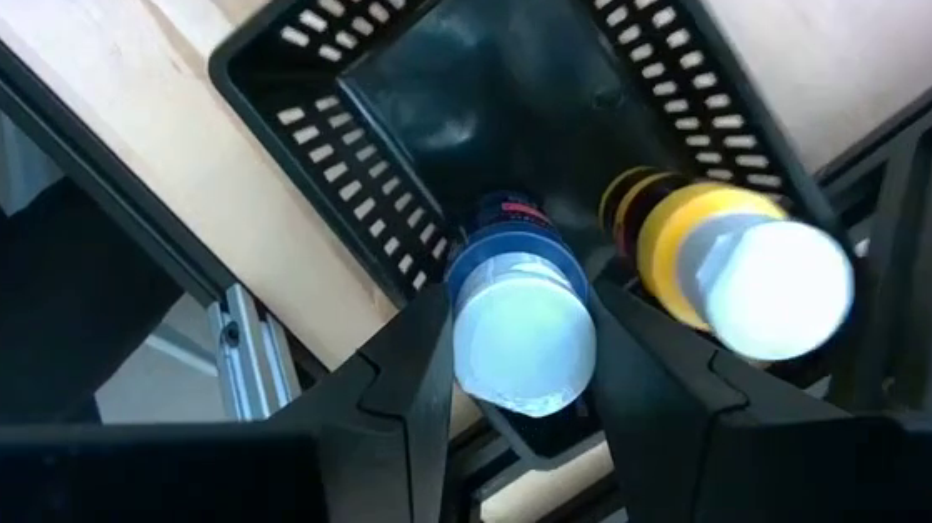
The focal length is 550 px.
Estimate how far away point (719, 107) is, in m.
0.147
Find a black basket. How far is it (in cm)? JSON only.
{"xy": [479, 57], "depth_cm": 18.9}
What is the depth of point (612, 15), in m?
0.177
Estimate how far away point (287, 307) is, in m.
0.221
